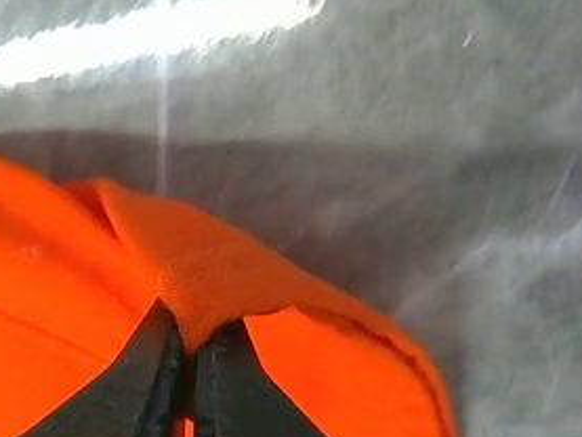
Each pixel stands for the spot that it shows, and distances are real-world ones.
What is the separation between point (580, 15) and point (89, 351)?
0.140 m

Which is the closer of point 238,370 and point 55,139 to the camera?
point 238,370

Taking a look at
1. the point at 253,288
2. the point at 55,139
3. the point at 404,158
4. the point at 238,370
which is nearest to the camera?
the point at 238,370

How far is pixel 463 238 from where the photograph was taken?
183 millimetres

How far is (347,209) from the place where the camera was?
18.7cm

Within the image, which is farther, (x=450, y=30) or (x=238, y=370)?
(x=450, y=30)

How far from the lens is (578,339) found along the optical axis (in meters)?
0.183

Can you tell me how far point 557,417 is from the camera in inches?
7.49

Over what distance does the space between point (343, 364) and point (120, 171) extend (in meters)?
0.070

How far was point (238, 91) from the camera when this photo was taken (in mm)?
185

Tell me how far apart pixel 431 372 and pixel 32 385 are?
0.356 feet

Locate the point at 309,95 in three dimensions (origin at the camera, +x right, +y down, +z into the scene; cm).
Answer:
(0.4, -2.7, 18.1)

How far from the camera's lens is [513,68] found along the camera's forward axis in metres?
0.169

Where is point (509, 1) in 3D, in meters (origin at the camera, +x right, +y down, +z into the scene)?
(0.043, -0.043, 0.166)

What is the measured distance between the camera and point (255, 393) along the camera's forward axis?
9.6 cm

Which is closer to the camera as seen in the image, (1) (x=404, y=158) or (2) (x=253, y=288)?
(2) (x=253, y=288)

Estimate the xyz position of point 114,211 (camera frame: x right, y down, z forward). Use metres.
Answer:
(-0.039, -0.002, 0.182)

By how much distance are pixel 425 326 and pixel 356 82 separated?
0.189 ft

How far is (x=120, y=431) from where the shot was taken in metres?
0.084

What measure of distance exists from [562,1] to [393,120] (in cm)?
4.0

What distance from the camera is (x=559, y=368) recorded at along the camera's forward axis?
0.612 feet

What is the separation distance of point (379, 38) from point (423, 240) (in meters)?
0.045

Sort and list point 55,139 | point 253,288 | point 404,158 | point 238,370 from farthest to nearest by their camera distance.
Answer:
point 55,139, point 404,158, point 253,288, point 238,370
